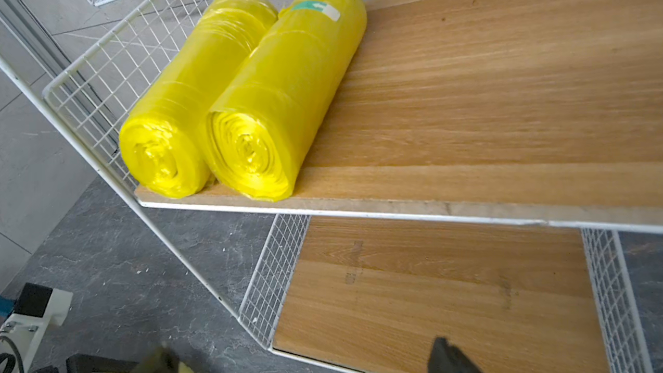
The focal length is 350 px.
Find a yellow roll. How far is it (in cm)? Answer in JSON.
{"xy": [268, 113], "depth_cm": 14.4}
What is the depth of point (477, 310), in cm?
32.8
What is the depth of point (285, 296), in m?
0.40
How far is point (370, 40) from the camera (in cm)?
23.8
